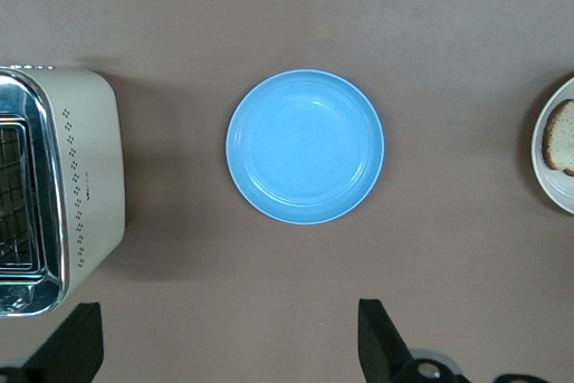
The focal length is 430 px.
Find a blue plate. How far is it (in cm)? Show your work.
Location: (305, 132)
Edges: (226, 146), (383, 146)
Span in pixels = 383 − 226 = 157 px
Physical span ≈ 19.9 cm
Depth = focal length × physical span ÷ span in pixels = 430 × 19.9 ÷ 157 = 54.5 cm
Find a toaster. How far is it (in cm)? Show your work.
Location: (37, 128)
Edges: (3, 66), (25, 315)
Span in pixels = √((25 − 3)² + (315 − 66)²) = 250 px
Physical span ≈ 24.6 cm
Depth = focal length × physical span ÷ span in pixels = 430 × 24.6 ÷ 250 = 42.3 cm
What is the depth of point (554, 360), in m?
0.60
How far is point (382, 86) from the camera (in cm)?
55.3
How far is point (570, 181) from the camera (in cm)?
55.3
